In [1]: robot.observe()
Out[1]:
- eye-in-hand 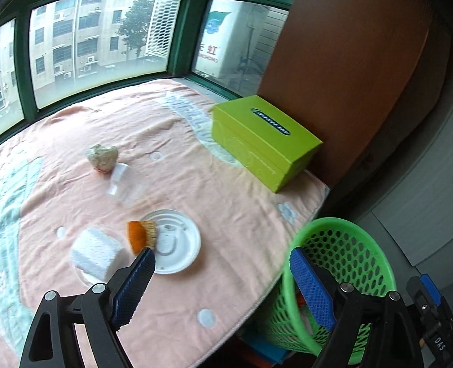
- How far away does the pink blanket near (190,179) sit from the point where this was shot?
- 344 millimeters
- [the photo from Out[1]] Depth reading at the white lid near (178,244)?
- 250 millimeters
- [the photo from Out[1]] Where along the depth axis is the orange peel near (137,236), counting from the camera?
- 213 millimeters
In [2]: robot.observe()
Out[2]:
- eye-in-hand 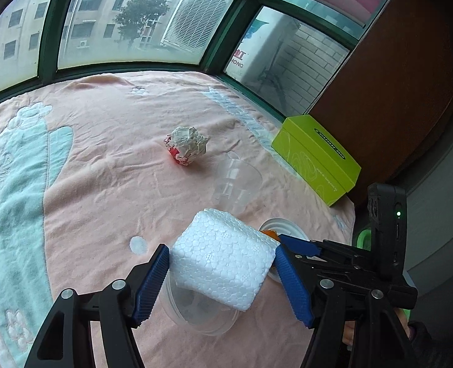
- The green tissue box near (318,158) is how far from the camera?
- 377 millimeters
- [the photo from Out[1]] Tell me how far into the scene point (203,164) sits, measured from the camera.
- 379 millimeters
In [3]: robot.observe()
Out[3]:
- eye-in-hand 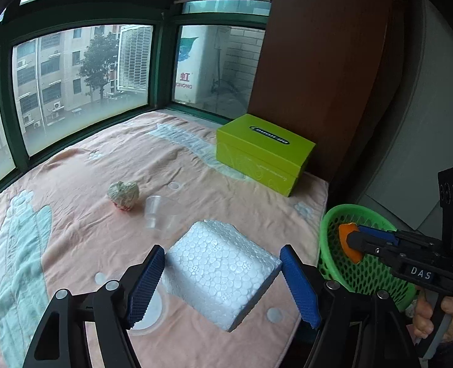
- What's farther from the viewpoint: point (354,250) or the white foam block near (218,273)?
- point (354,250)
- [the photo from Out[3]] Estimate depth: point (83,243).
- 241 millimeters
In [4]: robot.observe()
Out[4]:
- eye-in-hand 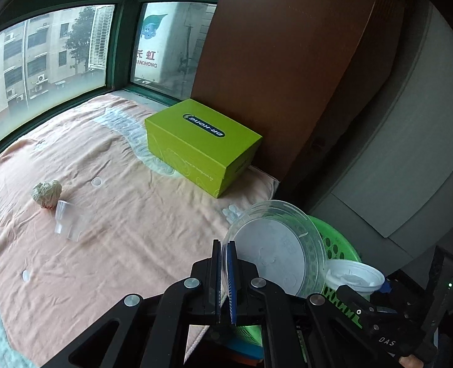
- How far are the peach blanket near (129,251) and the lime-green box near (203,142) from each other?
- 221 millimeters
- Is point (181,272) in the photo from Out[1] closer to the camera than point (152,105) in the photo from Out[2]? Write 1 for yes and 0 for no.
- 1
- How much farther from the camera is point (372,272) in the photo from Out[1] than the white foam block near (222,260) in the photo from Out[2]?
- 174 millimeters
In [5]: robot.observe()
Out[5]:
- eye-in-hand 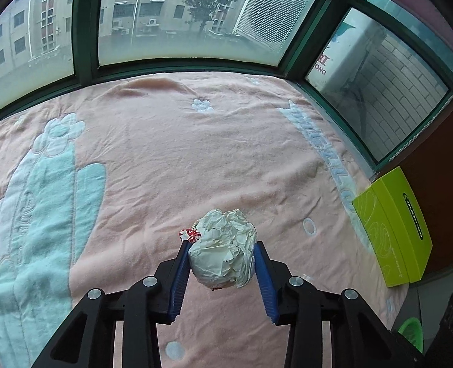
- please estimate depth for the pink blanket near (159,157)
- 239 millimeters
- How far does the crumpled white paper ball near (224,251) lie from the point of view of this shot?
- 105 millimeters
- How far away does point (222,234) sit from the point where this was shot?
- 117 millimeters
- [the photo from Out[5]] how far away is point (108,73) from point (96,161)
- 249 millimeters
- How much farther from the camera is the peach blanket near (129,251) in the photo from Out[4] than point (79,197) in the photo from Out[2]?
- 82 millimeters
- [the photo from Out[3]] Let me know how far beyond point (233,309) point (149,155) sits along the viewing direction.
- 374 millimeters
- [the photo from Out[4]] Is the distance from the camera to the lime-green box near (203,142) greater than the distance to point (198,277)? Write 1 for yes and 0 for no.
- 1
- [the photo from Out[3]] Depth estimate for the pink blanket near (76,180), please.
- 347 millimeters
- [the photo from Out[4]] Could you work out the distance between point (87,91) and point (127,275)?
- 739 millimeters
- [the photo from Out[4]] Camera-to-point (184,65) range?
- 908 millimeters
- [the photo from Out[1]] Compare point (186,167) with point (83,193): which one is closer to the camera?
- point (83,193)
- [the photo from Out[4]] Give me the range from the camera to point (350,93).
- 506 millimeters
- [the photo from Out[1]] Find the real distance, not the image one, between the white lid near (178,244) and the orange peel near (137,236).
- 60 millimeters
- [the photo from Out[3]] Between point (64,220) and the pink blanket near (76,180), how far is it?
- 129 millimeters
